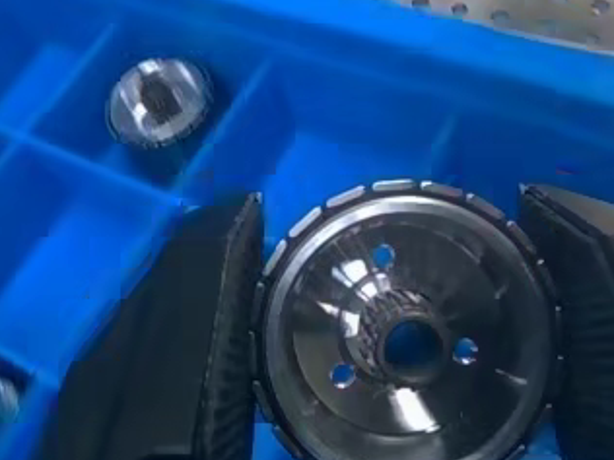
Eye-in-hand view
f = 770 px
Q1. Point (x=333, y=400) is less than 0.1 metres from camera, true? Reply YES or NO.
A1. YES

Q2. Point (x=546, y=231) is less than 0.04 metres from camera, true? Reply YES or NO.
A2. NO

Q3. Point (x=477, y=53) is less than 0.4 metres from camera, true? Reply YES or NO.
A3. YES

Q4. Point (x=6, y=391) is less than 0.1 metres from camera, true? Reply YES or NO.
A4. NO

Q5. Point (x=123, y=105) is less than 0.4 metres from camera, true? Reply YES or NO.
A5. YES

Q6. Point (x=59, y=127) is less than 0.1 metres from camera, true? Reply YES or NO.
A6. NO

